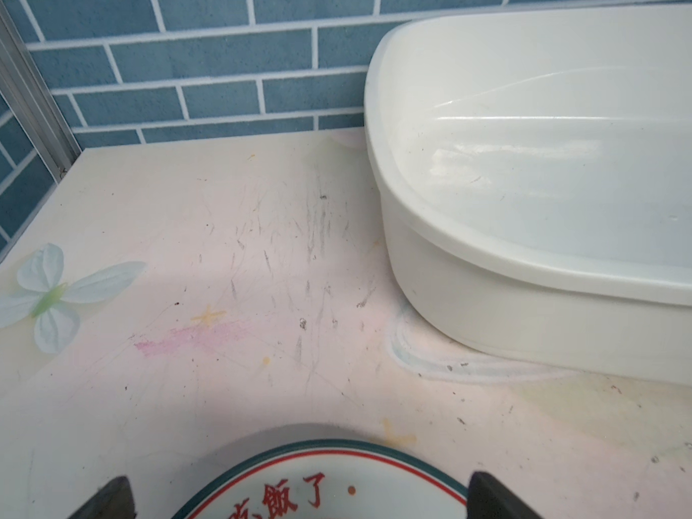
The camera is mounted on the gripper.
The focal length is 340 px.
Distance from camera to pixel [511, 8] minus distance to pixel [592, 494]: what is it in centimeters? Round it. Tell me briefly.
22cm more distance.
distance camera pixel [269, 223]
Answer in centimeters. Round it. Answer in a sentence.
It's about 29cm away.
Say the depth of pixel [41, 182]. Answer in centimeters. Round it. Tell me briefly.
Close to 37cm.
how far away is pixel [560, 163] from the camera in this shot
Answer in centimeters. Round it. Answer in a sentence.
The depth is 34cm.
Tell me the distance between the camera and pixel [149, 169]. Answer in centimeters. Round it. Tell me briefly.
Roughly 34cm from the viewpoint.
